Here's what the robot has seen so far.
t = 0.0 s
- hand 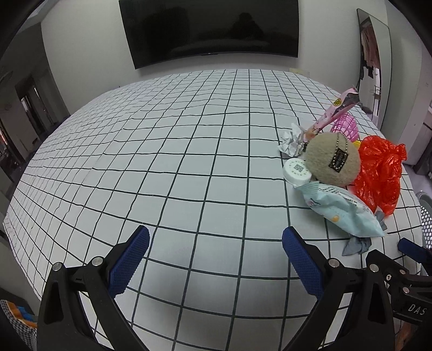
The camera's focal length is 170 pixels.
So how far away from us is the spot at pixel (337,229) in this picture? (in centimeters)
The depth is 14.2 centimetres.
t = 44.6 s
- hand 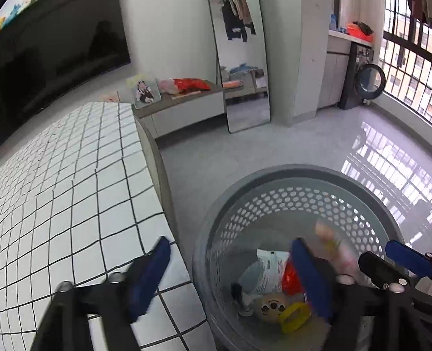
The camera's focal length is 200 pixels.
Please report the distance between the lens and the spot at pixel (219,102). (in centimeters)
About 136.3 centimetres.
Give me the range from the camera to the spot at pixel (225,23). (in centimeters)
It's roughly 106.1 centimetres from the lens.
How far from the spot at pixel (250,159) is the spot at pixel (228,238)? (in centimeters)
I get 109.0 centimetres.
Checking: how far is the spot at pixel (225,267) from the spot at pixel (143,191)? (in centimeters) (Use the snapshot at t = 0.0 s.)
14.0 centimetres or so.
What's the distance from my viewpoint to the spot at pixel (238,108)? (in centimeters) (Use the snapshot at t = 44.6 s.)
Roughly 149.7 centimetres.
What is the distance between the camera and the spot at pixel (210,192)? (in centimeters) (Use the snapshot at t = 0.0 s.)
Around 19.2 centimetres.
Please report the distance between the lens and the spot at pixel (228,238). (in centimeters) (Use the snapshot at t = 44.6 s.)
The depth is 27.4 centimetres.
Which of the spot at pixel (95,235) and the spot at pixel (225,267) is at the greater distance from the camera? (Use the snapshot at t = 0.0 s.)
Farther: the spot at pixel (95,235)
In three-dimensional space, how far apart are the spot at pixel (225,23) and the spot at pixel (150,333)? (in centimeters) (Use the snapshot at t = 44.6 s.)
Close to 152.8 centimetres.
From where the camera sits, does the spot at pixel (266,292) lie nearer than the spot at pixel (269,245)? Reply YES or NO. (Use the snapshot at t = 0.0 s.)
YES.
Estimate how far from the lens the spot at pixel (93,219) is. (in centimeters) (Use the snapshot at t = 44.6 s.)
Approximately 19.7 centimetres.
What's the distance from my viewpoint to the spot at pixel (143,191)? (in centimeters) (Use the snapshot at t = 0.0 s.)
Roughly 20.4 centimetres from the viewpoint.
